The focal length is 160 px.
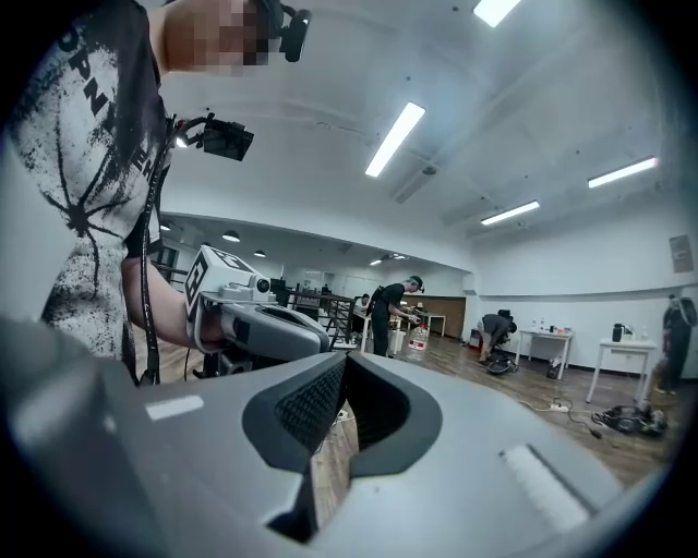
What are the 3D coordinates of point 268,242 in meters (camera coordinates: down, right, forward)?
(-0.988, -2.520, 4.879)

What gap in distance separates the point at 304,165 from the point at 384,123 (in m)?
1.796

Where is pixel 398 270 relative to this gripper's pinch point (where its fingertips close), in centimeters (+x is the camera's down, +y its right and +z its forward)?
(-16.0, 187.7, 589.9)

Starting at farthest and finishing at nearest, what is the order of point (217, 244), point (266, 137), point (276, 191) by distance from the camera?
1. point (217, 244)
2. point (276, 191)
3. point (266, 137)

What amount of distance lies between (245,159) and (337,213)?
7.649 feet

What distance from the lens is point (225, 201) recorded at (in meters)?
2.854

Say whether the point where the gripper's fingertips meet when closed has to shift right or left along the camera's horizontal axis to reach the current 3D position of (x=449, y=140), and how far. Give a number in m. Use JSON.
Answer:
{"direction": "right", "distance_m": 1.686}

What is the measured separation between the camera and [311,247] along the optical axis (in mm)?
5247

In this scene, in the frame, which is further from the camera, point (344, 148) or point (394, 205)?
point (394, 205)

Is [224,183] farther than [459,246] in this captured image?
No

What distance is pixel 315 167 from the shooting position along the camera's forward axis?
312.2 cm

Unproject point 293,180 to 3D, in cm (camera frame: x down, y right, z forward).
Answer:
(-205.4, -119.9, 325.0)

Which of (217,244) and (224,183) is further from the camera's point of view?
(217,244)

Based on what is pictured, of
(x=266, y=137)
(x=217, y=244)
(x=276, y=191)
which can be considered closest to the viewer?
(x=266, y=137)

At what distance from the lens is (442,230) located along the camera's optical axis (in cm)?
448.2

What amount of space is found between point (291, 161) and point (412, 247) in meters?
3.518

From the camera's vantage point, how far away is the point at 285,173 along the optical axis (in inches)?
125.33

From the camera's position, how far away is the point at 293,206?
3.269m

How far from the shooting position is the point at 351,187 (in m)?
3.608

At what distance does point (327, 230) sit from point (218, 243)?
400.3 centimetres

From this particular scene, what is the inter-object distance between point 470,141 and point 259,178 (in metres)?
4.128

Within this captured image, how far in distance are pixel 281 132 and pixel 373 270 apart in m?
4.750

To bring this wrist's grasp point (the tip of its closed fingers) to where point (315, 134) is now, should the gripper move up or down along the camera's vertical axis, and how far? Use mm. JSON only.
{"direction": "up", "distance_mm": 2507}

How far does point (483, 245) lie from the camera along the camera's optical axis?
16.273 feet

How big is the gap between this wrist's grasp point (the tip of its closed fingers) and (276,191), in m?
3.872

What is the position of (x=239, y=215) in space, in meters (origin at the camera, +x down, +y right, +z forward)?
(-1.210, -2.256, 2.947)

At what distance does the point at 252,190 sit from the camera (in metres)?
3.017
